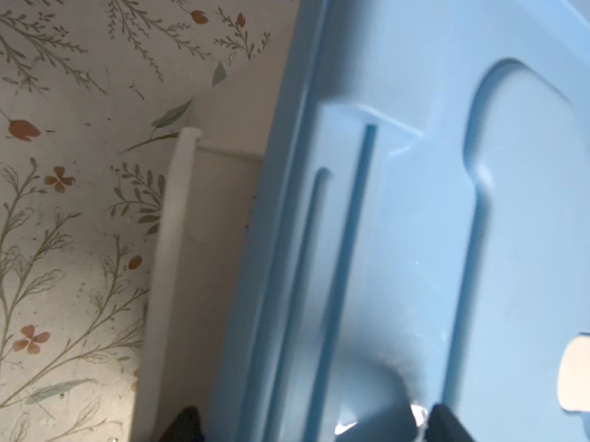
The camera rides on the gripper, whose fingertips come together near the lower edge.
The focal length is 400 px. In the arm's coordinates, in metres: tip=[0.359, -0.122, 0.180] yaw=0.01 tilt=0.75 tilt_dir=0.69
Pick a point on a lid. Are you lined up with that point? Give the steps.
Lid: pixel (508, 181)
Going straight down, the gripper lands at: (310, 432)
Error right in the picture ≈ 0.054 m
Error up in the picture ≈ 0.055 m
Picture right, in the arm's axes = (cos(yaw), sin(yaw)) = (cos(0.01), sin(0.01)) = (1.000, 0.010)
Picture up, in the arm's axes = (-sin(yaw), cos(yaw)) = (-0.010, 1.000)
Move = error right × picture right + error up × picture up = 0.054 × (1.000, 0.010) + 0.055 × (-0.010, 1.000) = (0.053, 0.056) m
New position = tip + move = (0.359, -0.122) + (0.053, 0.056) = (0.412, -0.066) m
Length of the move = √(0.053² + 0.056²) = 0.077 m
Lined up (within 0.02 m)? 0.077 ≥ 0.02, so no
